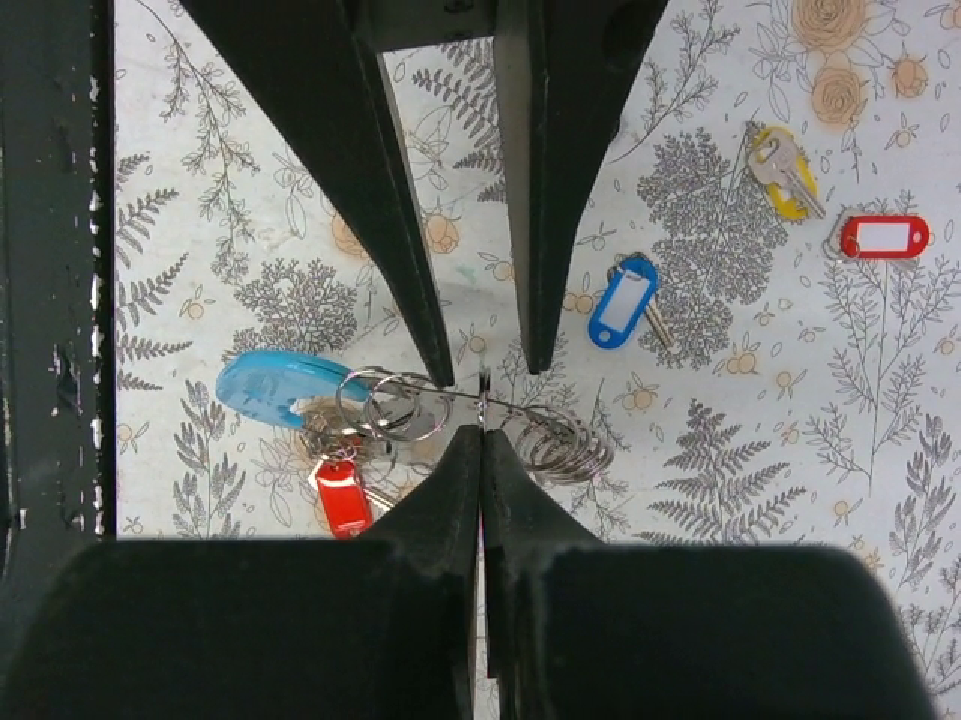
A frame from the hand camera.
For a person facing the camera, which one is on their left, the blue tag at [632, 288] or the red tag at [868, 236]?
The red tag.
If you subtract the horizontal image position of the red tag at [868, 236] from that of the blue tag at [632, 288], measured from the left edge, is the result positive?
No.
